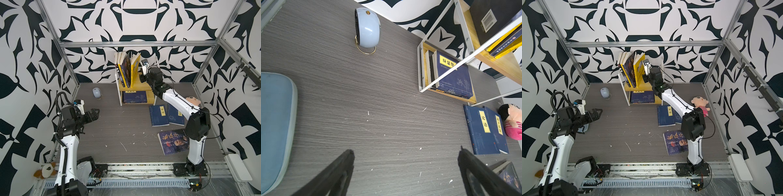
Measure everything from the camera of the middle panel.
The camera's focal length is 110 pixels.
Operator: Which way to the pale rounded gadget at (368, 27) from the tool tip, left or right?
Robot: left
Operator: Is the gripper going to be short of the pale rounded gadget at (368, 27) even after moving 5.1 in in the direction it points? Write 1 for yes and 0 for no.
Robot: 1
